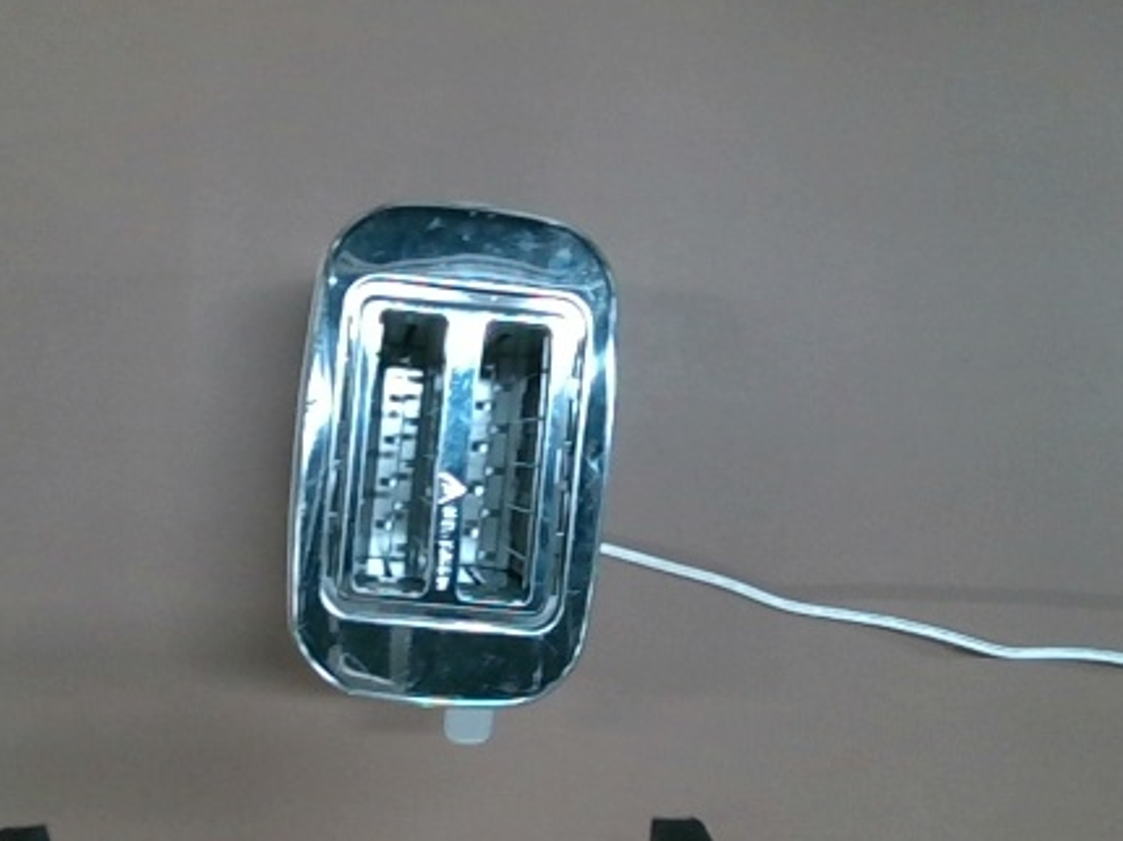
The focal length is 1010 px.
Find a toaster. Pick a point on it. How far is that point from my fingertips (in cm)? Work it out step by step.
Where the fingertips would meet: at (352, 839), depth: about 16.4 cm
Toaster: at (458, 455), depth: about 50.0 cm
Forward = object depth - fingertip depth = 50.0 - 16.4 = 33.6 cm
Right of the fingertips: about 3.0 cm
Down from the fingertips: about -6.8 cm
Total distance = sqrt(forward^2 + right^2 + down^2) = sqrt(33.6^2 + 3.0^2 + (-6.8)^2) = 34.4 cm
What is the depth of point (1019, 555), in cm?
69.8
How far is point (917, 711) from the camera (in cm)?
69.6
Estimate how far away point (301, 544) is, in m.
0.493
